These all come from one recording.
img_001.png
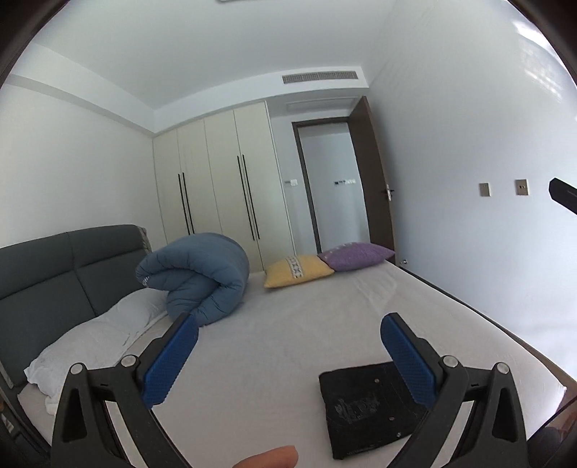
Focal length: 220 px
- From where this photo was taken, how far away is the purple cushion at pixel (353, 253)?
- 1.28 meters
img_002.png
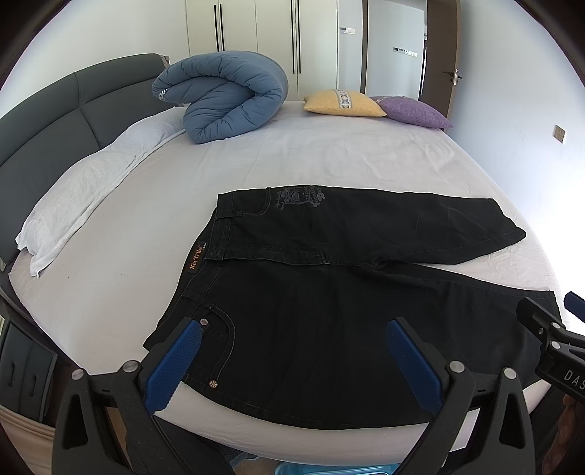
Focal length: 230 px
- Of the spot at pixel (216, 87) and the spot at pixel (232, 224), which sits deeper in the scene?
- the spot at pixel (216, 87)
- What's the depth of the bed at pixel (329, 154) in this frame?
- 0.62 meters
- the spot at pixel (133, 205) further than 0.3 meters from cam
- yes
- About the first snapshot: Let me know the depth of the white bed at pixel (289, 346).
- 0.70 meters
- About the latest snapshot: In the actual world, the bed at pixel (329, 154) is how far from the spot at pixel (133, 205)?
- 0.59 meters
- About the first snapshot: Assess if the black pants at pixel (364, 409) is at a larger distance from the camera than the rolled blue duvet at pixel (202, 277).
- no
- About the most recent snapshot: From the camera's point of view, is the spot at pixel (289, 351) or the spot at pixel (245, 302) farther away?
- the spot at pixel (245, 302)
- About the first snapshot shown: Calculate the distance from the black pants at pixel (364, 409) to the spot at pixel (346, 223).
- 3.57 meters
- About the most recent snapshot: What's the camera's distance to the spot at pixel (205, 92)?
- 0.70 meters
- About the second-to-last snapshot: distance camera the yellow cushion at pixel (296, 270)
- 1.29 meters
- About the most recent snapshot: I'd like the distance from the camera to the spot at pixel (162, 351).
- 0.07 meters
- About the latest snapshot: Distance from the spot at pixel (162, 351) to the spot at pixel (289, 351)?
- 0.20 meters
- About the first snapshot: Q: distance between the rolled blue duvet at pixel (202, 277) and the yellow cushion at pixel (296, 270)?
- 0.54 meters
